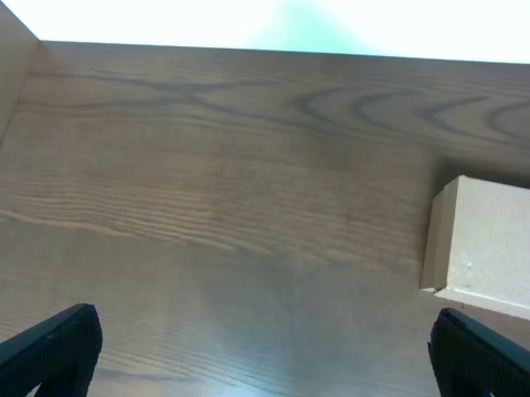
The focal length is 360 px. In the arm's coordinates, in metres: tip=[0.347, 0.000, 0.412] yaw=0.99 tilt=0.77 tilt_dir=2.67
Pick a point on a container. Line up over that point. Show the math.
Container: pixel (526, 265)
Going straight down, the gripper lands at: (290, 317)
Error right in the image: about 0.259 m
Error up in the image: about 0.057 m
Image right, in the arm's axes = (cos(yaw), sin(yaw)) = (cos(0.99), sin(0.99)) = (0.549, 0.836)
Image up, in the arm's axes = (-sin(yaw), cos(yaw)) = (-0.836, 0.549)
Move = error right * image right + error up * image up = 0.259 * (0.549, 0.836) + 0.057 * (-0.836, 0.549) = (0.095, 0.248) m
New position = tip + move = (0.347, 0.000) + (0.095, 0.248) = (0.442, 0.248) m
Length of the move = sqrt(0.095^2 + 0.248^2) = 0.266 m
Lined up before moving (within 0.02 m)? 0.266 >= 0.02, so no
